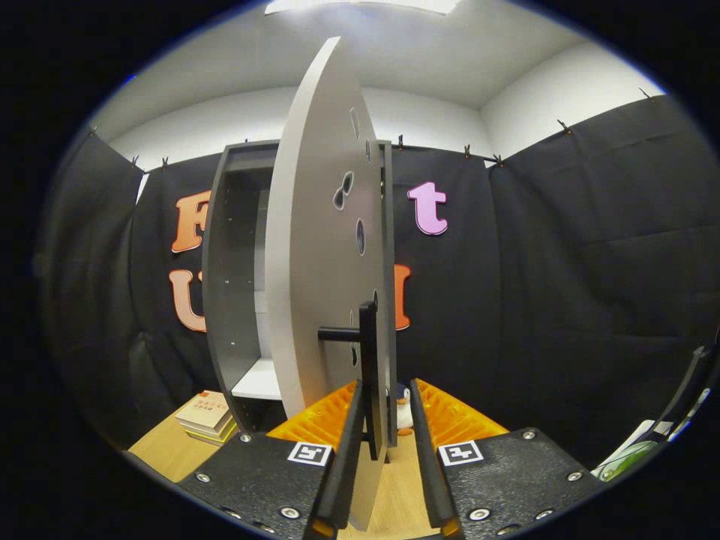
The picture puts the pale shelf seen at [256, 379] at a depth of 19 inches.
The picture puts the spot at [522, 208] at a depth of 33 inches.
Between the grey shoe cabinet seen at [235, 285] and the spot at [337, 433], the one that lies farther from the camera is the grey shoe cabinet seen at [235, 285].
In camera coordinates, the spot at [257, 248] has a depth of 27 inches.
The spot at [499, 126] sits 47 inches from the camera.
Looking through the camera, the spot at [522, 374] is about 30 inches away.
